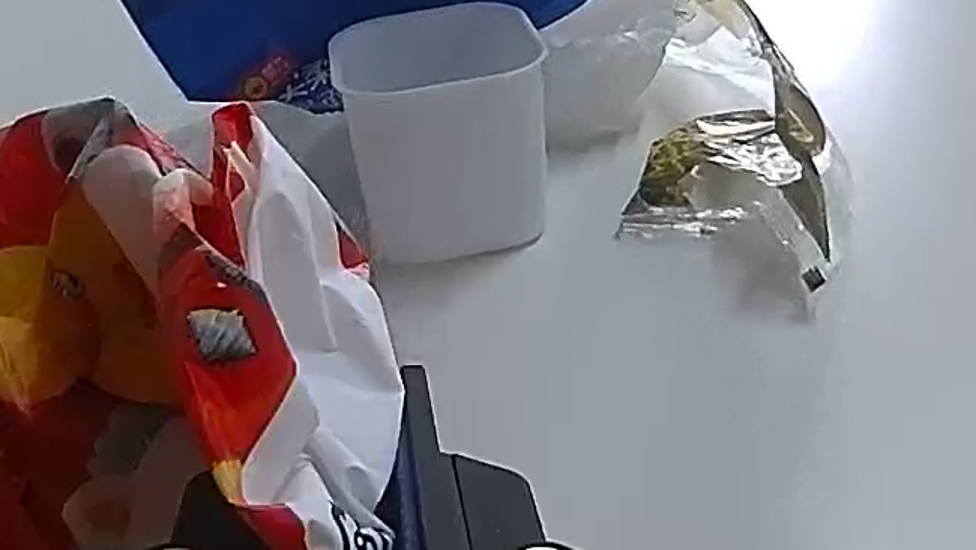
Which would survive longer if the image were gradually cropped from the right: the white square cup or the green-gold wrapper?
the white square cup
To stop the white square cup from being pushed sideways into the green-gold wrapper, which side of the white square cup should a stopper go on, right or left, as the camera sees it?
right
